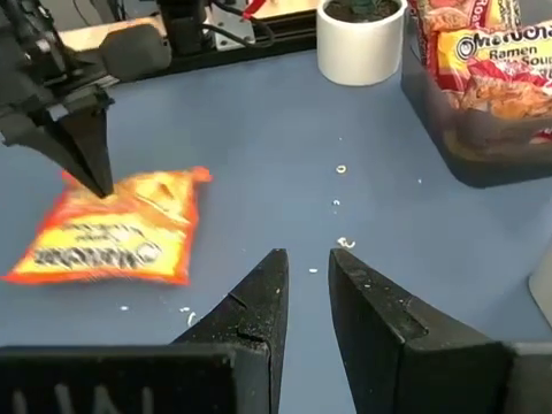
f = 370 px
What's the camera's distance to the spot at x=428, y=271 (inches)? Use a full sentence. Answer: From the viewpoint of this photo, the spot at x=428, y=271 is 11.1 in away.
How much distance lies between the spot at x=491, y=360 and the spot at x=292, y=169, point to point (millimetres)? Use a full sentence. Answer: Between the spot at x=491, y=360 and the spot at x=292, y=169, the distance is 328 mm.
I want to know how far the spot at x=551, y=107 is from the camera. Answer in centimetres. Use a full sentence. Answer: The camera sees the spot at x=551, y=107 at a depth of 25.5 cm.
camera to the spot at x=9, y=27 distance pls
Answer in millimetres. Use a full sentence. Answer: The spot at x=9, y=27 sits 215 mm from the camera.
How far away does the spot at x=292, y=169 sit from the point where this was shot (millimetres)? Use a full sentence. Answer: The spot at x=292, y=169 lies at roughly 363 mm from the camera.
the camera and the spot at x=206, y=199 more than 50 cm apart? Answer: nope
